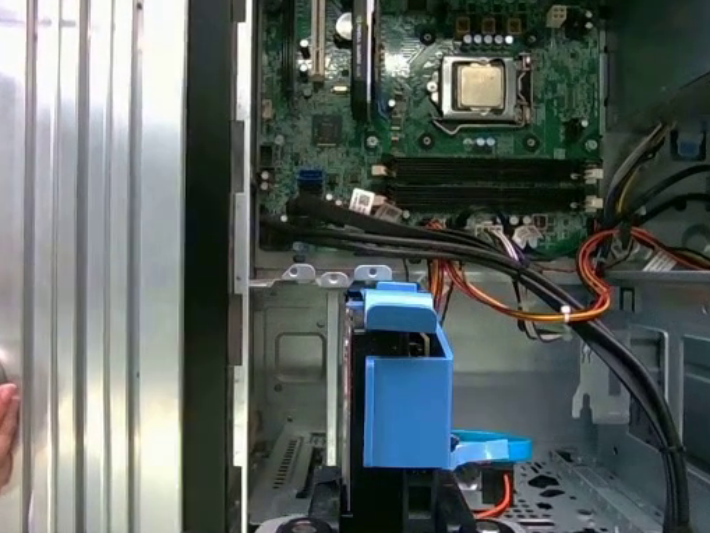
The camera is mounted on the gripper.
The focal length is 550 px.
Pick the farther one: the spot at (267, 3) or the spot at (444, 507).
spot at (267, 3)
Could you work out the distance between the spot at (243, 138) and the spot at (444, 507)? (Unit: mm)
178
Can you tell me whether the spot at (434, 233) or the spot at (243, 138) is closer to the camera?
spot at (243, 138)
Could you work out the distance between the spot at (434, 233) and the spot at (487, 223)? (Unit: mm)
64
What's the distance between the spot at (267, 3) and the spot at (265, 357)? (Unit: mm)
254
Report the depth value at the spot at (427, 73). (Unit: mm)
394
